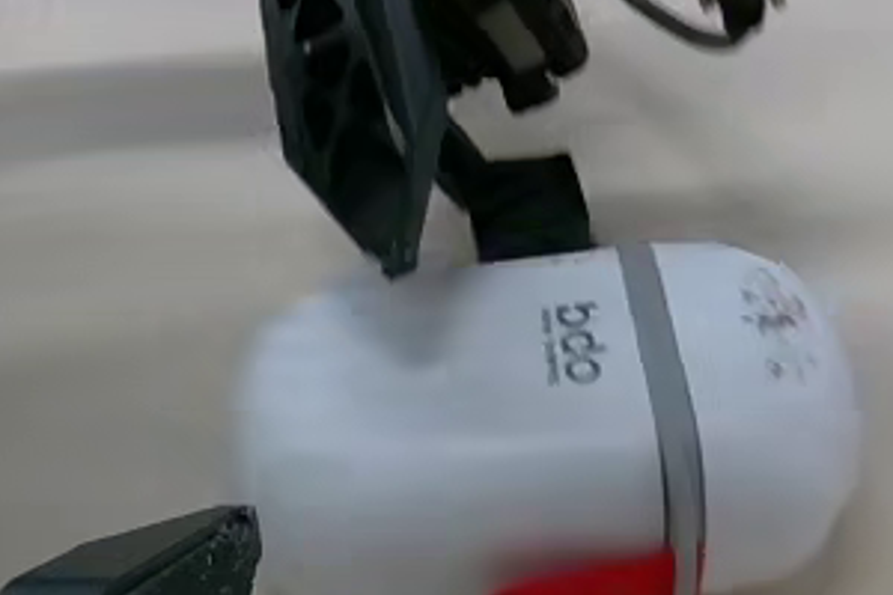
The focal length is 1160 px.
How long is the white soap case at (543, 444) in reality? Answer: 0.110 metres
